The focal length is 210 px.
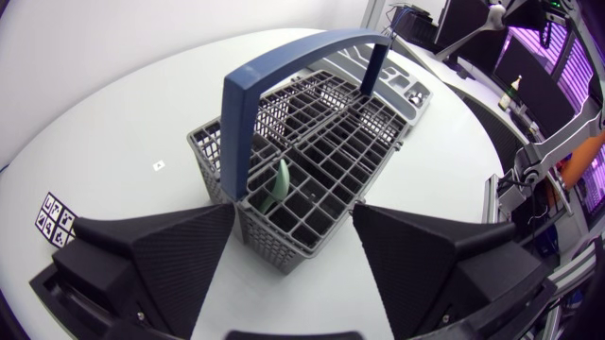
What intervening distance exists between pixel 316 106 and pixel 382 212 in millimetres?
178

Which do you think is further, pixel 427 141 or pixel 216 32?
pixel 216 32

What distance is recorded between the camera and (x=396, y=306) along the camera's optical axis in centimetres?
5.9

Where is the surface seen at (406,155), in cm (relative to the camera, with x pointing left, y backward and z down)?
(-22.4, -38.6, 0.2)

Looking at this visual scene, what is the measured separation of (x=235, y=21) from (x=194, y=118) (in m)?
0.471

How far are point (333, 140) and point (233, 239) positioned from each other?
0.539ft

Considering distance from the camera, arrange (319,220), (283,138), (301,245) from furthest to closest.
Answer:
(283,138) → (319,220) → (301,245)

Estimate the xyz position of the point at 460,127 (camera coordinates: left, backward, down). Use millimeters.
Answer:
(-532, -527, -86)

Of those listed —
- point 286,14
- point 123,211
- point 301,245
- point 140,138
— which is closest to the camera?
point 301,245

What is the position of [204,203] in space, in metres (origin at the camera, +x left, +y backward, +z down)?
(0.118, -0.262, 0.065)

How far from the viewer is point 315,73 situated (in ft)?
0.926

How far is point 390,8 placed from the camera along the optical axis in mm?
1124

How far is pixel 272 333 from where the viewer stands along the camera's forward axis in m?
0.172

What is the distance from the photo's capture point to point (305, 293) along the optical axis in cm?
20.9

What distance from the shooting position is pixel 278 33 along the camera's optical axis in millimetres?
712

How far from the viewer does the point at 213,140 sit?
0.579 ft

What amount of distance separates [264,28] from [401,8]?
1019 mm

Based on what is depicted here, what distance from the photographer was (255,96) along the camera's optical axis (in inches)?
3.68

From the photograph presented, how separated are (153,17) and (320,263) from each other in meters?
0.668

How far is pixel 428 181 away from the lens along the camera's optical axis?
1.152 feet

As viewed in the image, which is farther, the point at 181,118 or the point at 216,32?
the point at 216,32

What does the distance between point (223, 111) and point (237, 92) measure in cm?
1.7

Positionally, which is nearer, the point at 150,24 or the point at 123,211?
the point at 123,211
